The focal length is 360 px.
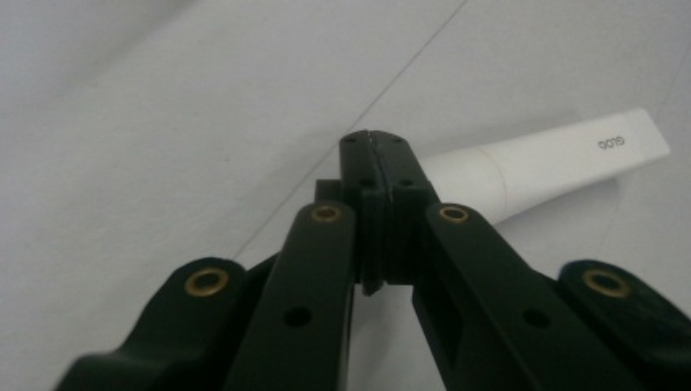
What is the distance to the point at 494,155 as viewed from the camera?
10.1 centimetres

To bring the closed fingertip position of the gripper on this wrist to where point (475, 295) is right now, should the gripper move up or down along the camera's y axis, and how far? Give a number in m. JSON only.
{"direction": "down", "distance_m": 0.020}

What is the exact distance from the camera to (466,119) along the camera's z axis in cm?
12.7

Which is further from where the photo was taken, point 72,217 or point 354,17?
point 354,17

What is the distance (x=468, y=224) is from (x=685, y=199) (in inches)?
4.84

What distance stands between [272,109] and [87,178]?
5.6cm

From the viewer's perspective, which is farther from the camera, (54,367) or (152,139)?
(152,139)

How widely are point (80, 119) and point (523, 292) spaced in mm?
121

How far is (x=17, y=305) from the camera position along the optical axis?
8.6cm

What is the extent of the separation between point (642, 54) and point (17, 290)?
0.24 meters

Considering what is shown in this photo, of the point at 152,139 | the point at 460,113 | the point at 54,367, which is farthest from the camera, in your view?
the point at 460,113

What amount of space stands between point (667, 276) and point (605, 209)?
0.03 m

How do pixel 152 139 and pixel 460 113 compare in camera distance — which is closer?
pixel 152 139

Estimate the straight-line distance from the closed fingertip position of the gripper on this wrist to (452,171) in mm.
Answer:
27

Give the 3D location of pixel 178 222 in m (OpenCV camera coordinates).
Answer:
(-0.047, 0.007, 0.099)

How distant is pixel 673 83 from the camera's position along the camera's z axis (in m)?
0.15

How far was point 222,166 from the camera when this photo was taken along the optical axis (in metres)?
0.11

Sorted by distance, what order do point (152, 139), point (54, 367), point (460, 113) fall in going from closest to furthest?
point (54, 367)
point (152, 139)
point (460, 113)

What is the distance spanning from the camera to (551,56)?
0.14 meters

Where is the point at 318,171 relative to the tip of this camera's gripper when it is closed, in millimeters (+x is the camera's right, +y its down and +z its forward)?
(-13, -3, 3)

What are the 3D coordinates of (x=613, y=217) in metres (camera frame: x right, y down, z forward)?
(0.097, 0.008, 0.126)

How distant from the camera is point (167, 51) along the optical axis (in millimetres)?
113

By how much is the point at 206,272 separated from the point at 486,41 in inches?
5.33

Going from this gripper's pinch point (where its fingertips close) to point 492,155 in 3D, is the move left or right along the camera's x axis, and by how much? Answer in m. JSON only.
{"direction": "right", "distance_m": 0.038}

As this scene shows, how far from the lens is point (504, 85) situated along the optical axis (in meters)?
0.14

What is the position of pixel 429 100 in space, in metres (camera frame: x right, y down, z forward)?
(0.030, -0.034, 0.126)

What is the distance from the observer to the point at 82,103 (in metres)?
0.10
